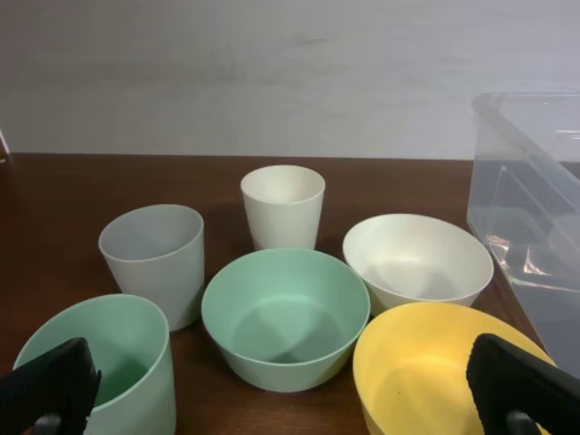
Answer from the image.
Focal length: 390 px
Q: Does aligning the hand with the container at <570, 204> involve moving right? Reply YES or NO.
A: YES
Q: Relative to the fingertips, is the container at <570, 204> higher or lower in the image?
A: higher
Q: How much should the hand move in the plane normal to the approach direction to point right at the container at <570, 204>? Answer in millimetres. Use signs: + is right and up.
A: +170, -23
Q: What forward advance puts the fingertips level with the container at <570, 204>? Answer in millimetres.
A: 142
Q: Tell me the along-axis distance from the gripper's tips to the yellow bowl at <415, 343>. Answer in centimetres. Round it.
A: 14
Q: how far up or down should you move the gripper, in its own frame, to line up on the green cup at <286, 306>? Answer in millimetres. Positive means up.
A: -141
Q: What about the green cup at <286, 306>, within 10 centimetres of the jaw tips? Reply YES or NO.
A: NO
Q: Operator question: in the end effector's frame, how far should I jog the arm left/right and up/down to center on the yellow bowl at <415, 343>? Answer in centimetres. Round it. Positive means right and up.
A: +9, -13
